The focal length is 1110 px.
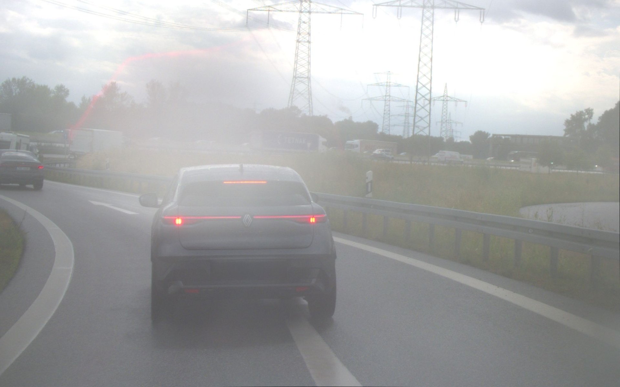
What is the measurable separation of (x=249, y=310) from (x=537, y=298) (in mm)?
4124

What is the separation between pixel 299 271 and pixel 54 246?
12.5 meters

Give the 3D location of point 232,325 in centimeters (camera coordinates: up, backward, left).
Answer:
(-116, -946, 65)

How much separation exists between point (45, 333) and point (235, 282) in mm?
1917

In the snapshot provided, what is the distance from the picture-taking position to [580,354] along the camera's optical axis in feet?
28.8

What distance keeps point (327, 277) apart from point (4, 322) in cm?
343

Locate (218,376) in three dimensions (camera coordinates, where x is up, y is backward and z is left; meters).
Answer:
(-1.33, -7.88, 0.64)

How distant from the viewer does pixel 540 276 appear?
49.4ft

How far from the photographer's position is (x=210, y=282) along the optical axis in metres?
9.49

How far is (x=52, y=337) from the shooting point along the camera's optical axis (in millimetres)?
9955

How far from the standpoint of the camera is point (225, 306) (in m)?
9.50

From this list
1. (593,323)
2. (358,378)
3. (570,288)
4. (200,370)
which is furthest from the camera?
(570,288)

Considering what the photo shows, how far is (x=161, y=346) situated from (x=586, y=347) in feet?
11.6

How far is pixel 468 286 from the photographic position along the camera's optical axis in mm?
14195

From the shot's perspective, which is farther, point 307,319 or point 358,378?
point 307,319

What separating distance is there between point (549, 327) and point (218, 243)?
328cm

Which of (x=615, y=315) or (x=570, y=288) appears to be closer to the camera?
(x=615, y=315)

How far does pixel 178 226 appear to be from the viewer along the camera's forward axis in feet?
31.3

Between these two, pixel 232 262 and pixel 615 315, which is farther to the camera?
pixel 615 315

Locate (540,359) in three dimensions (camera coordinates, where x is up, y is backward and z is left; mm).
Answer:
(-1309, -8572, -1804)

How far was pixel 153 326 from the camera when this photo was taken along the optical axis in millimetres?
9416

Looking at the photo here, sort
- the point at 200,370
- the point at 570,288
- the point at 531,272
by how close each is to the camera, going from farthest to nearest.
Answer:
the point at 531,272, the point at 570,288, the point at 200,370

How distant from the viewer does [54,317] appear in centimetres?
1120
